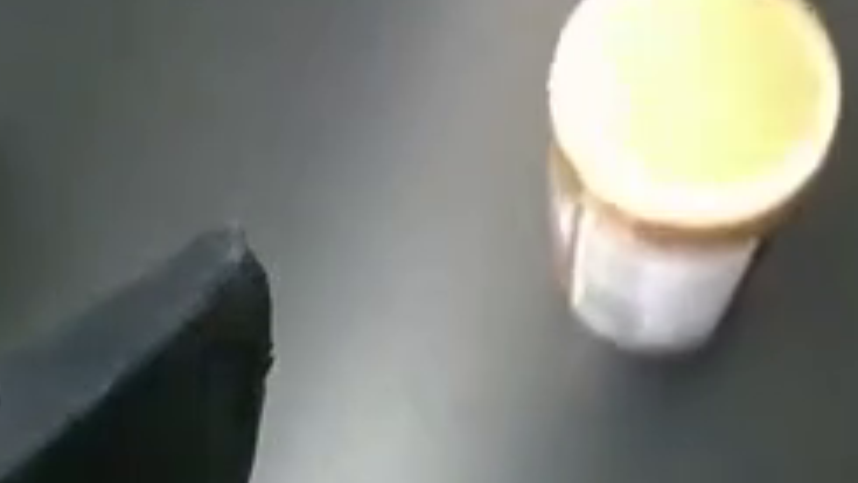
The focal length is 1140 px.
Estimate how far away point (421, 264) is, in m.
0.330
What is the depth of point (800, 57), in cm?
23.0
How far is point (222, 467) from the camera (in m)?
0.089
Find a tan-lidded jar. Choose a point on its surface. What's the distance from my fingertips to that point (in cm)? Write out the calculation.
Where the fingertips would meet: pixel (620, 288), depth ≈ 11.0 cm
Tan-lidded jar: pixel (695, 61), depth ≈ 23.0 cm
Forward = object depth − fingertip depth = 23.0 − 11.0 = 12.0 cm
Right of the fingertips ≈ 2.6 cm
Down from the fingertips ≈ -2.5 cm
Total distance = √(forward² + right² + down²) = √(12.0² + 2.6² + (-2.5)²) = 12.5 cm
